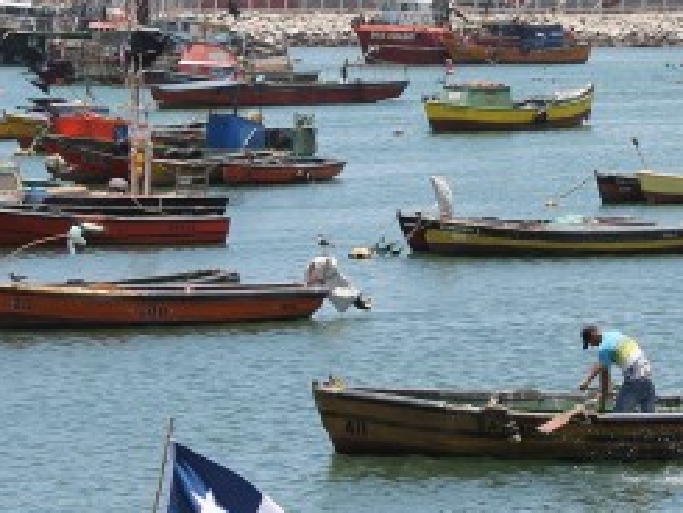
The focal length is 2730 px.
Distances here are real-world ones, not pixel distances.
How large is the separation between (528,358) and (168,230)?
1751 centimetres

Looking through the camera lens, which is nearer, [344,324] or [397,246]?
[344,324]

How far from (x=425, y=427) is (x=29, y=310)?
1459 cm

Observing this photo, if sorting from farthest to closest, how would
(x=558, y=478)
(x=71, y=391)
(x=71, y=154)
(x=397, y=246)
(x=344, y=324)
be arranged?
1. (x=71, y=154)
2. (x=397, y=246)
3. (x=344, y=324)
4. (x=71, y=391)
5. (x=558, y=478)

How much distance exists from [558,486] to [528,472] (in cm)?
68

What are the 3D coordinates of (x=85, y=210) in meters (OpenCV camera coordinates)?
(-5.06, -0.91, 54.50)

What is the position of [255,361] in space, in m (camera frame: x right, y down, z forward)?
(-1.19, 1.45, 38.10)

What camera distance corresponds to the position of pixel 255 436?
104 ft

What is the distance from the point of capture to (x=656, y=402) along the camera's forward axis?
90.5 ft

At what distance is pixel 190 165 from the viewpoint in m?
67.9

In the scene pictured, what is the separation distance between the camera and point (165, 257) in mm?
54098

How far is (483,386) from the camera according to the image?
117ft

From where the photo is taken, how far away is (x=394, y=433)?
91.0 feet

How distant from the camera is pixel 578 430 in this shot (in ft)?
87.1

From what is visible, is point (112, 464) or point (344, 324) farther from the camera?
point (344, 324)

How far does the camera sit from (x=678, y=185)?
6379 centimetres

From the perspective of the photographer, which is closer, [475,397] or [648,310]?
[475,397]

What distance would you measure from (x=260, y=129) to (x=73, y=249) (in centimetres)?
2252

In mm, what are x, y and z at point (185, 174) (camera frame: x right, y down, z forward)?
(-3863, -2042, 68177)

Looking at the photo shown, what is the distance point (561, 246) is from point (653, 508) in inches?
1036

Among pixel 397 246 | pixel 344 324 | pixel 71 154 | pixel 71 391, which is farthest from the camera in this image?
pixel 71 154

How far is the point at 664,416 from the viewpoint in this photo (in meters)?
26.4

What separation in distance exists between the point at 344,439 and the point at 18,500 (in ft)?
11.1
